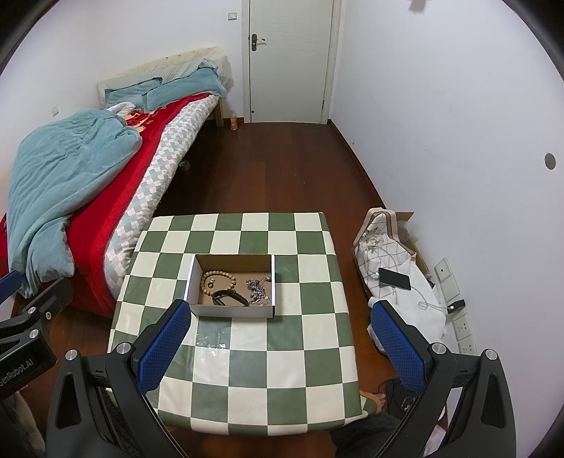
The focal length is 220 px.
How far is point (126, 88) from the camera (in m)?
1.429
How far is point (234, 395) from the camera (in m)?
0.335
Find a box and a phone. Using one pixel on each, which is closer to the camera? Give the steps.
Box: at (245, 267), depth ≈ 49.8 cm
Phone: at (388, 277), depth ≈ 77.7 cm
Depths: 49.8 < 77.7
Answer: box
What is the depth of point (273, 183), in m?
1.443
